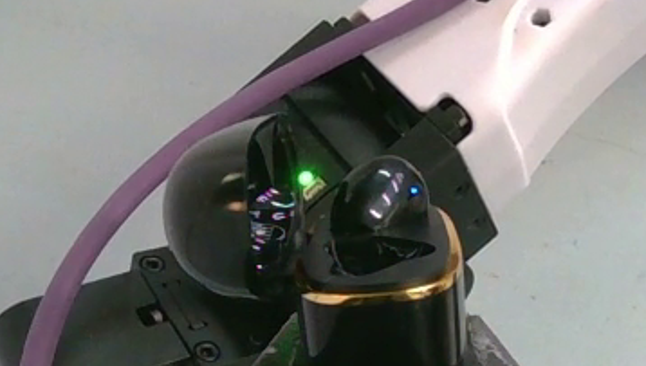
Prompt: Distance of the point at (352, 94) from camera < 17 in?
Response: yes

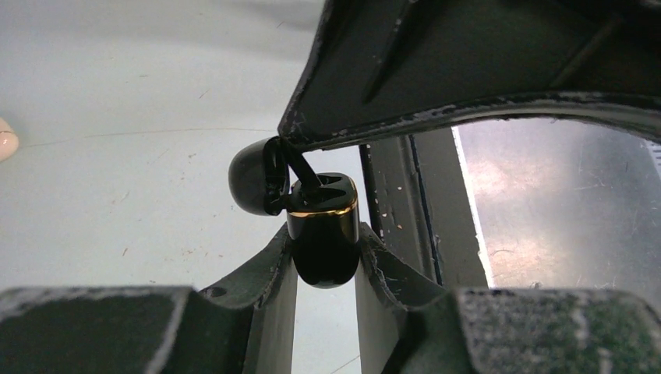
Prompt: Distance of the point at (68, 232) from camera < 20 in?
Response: yes

